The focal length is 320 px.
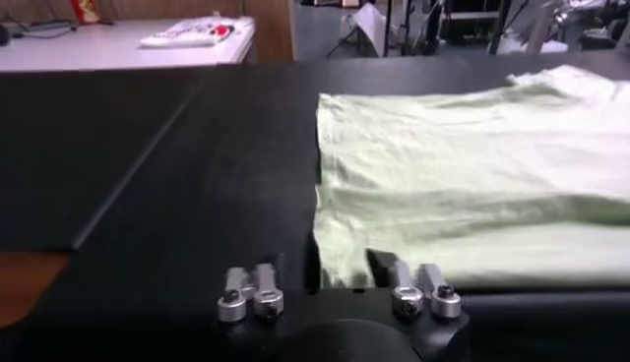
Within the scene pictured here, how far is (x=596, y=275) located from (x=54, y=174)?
0.528 m

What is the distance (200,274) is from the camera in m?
0.251

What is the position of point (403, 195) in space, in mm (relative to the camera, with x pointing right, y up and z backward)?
(84, -13, -311)

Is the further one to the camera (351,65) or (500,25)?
(500,25)

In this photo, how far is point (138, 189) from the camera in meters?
0.342

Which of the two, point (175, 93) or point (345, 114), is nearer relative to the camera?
point (345, 114)

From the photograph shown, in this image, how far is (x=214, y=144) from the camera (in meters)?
0.418

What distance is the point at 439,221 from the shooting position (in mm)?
290

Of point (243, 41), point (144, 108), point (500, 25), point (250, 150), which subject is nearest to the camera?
point (250, 150)

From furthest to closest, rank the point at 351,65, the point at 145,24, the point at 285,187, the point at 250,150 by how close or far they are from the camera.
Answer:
the point at 145,24
the point at 351,65
the point at 250,150
the point at 285,187

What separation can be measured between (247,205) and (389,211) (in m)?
0.135

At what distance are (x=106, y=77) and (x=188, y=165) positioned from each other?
0.426 meters

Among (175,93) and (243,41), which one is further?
(243,41)

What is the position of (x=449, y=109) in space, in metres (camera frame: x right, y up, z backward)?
(0.197, 0.106, -0.474)

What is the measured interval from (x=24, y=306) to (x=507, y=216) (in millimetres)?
408

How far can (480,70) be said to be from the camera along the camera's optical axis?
1.992 ft

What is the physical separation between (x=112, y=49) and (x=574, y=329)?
1.030 meters

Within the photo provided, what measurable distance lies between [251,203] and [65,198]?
197mm

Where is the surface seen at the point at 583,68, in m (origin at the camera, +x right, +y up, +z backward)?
(0.499, 0.212, -0.598)

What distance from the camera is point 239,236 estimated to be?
0.927 feet

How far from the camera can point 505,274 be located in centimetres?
25.8

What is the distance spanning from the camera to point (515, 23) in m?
3.115

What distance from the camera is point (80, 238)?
11.19 inches
